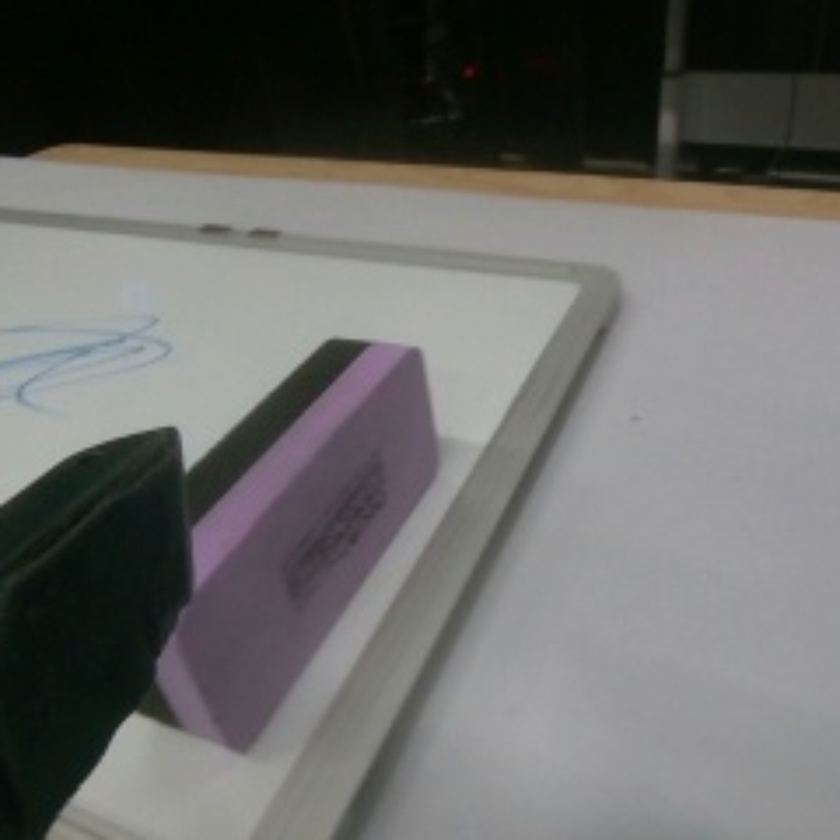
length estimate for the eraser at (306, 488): 11cm
